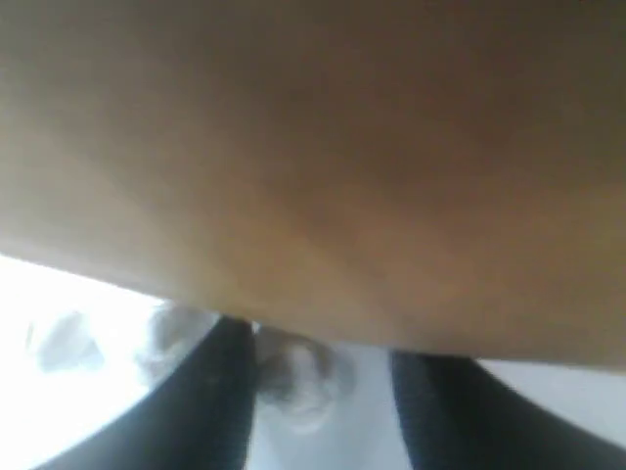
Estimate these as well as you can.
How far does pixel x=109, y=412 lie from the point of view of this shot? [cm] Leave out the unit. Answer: 12.0
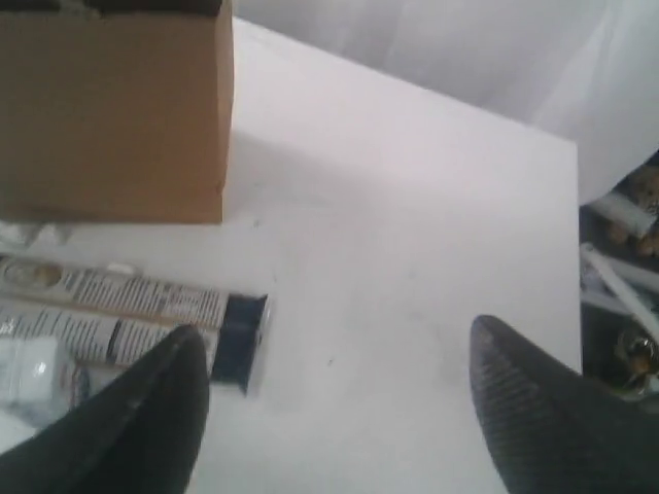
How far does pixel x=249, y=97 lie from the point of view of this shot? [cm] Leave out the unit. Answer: 64.7
